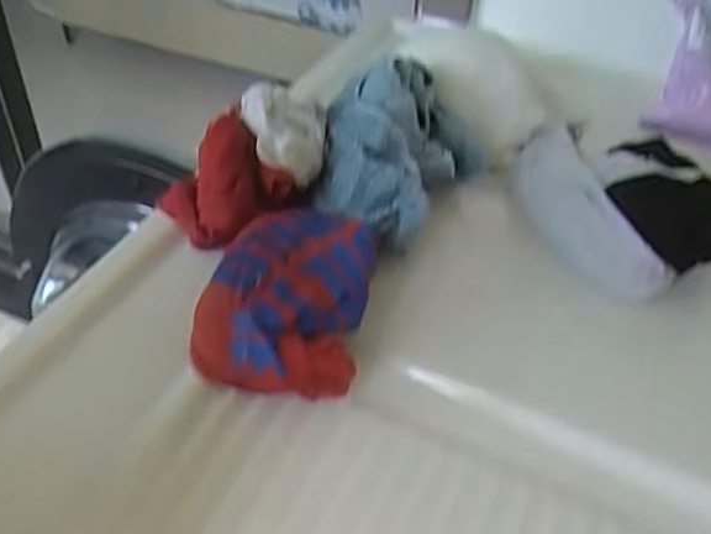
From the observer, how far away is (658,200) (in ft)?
1.79

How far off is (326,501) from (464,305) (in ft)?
0.79

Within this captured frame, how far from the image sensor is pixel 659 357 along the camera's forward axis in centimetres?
58.8

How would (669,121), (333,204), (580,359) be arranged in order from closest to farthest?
1. (333,204)
2. (580,359)
3. (669,121)

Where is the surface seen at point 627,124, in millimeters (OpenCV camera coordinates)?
(257, -135, 732)

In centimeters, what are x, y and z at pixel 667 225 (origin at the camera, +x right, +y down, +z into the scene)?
(21.9, -2.9, 54.4)

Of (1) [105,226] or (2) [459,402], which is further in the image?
(1) [105,226]

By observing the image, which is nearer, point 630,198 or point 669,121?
point 630,198

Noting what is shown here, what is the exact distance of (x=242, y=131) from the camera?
549mm

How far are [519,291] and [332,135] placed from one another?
18.8 cm

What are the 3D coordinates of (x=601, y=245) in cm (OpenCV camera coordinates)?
(18.2, -1.6, 57.3)

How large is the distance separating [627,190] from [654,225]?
0.102 ft

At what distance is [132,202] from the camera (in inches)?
42.04

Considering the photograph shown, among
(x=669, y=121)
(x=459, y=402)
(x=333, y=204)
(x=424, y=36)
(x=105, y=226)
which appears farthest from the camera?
(x=105, y=226)

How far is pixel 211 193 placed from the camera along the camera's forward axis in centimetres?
52.1

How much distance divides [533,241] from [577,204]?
0.05 metres

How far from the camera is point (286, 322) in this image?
16.83 inches

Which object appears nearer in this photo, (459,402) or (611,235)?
(459,402)

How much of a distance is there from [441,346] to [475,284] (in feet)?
0.18

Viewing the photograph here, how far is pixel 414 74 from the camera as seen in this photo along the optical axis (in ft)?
2.09

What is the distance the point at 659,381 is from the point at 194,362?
359 mm

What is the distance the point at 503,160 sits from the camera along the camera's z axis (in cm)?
67.7

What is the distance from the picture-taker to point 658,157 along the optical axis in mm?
555
